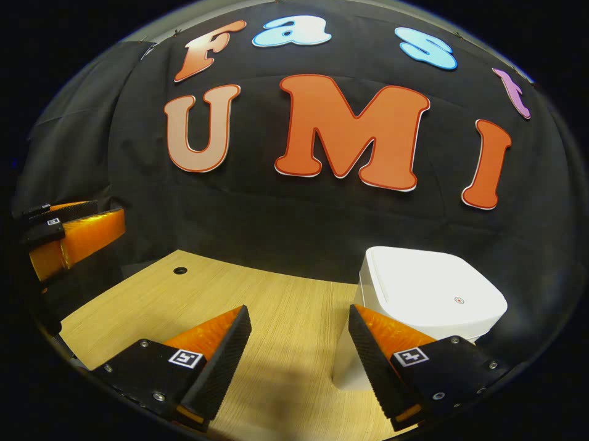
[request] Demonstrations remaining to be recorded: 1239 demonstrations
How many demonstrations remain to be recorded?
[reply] There are 1239 demonstrations remaining to be recorded.
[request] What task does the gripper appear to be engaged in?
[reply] The open gripper appears to be positioned over a table, possibly in preparation for handling an object.
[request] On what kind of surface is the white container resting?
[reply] On a light wooden tabletop.
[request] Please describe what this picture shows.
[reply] A fisheye view shows two gripper fingers with orange parts above a light wooden tabletop holding a white container, with colorful letters spelling "Fast UMI" on a black cloth behind it.
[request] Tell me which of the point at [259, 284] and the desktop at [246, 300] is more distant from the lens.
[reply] That would be the point at [259, 284].
